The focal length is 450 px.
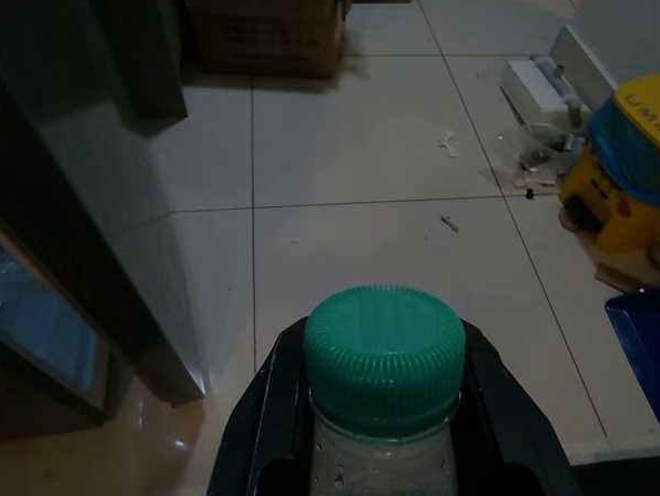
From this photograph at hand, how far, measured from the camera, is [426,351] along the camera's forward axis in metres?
0.065

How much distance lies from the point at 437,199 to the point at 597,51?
53.6 centimetres

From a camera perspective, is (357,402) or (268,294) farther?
(268,294)

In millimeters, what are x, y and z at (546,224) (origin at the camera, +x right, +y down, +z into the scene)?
(434, -47, 881)

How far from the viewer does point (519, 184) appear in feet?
3.031

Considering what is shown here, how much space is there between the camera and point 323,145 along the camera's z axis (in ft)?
3.152

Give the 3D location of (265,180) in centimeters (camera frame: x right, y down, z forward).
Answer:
(-12.8, -13.7, 90.5)

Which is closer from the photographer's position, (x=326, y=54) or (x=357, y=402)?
(x=357, y=402)

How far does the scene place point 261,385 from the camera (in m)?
0.077

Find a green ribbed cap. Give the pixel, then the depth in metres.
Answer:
(383,362), 0.064 metres

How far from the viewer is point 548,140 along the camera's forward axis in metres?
0.941

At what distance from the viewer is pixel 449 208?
2.921ft

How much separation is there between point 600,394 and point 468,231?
0.353 m

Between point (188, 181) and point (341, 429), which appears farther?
point (188, 181)

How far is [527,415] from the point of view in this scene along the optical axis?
0.069 meters

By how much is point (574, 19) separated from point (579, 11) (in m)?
0.020

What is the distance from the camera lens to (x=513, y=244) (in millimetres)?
855

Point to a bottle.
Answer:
[383, 476]
